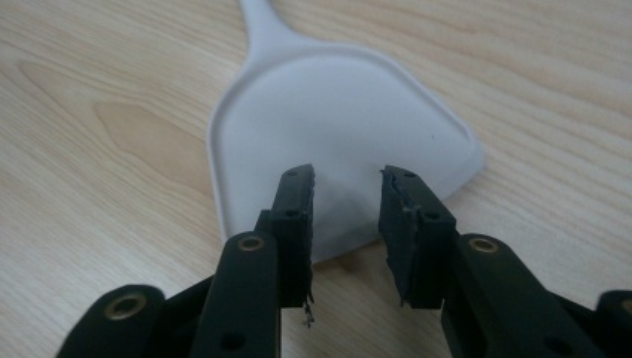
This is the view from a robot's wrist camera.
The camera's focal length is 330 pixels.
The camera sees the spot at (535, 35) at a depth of 163 mm.
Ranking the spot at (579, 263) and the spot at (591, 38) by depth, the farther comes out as the spot at (591, 38).
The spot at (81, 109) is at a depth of 161 mm.
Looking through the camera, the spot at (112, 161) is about 148 mm away.
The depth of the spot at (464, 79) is 155 mm.
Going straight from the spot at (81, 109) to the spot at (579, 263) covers 229 mm.
